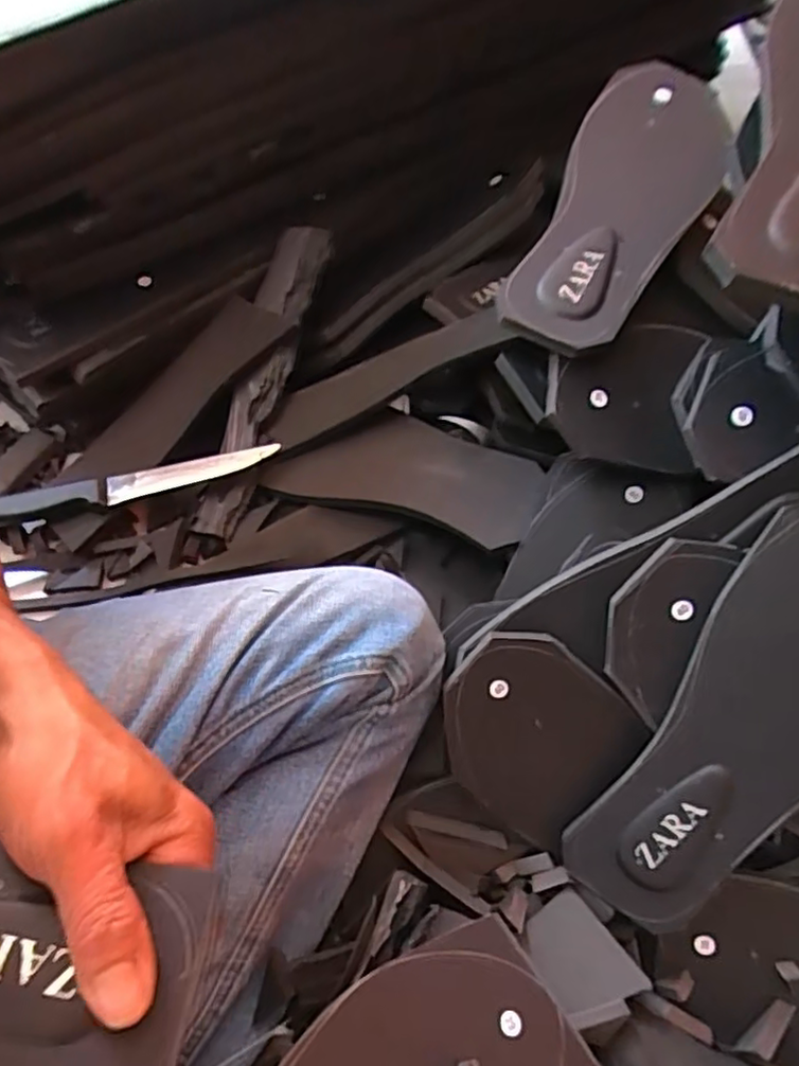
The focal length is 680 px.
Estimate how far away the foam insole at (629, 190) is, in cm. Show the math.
Opposite edges: (690, 75), (553, 349)
True span ~ 20.0 cm
Span in the image = sqrt((690 - 553)**2 + (349 - 75)**2) = 306 px
Distance = focal length * true span / span in the image = 680 * 20.0 / 306 = 44.4 cm
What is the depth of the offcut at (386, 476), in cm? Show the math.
Opposite edges: (273, 463), (527, 531)
True span ~ 20.2 cm
Span in the image = sqrt((527 - 273)**2 + (531 - 463)**2) = 263 px
Distance = focal length * true span / span in the image = 680 * 20.2 / 263 = 52.2 cm
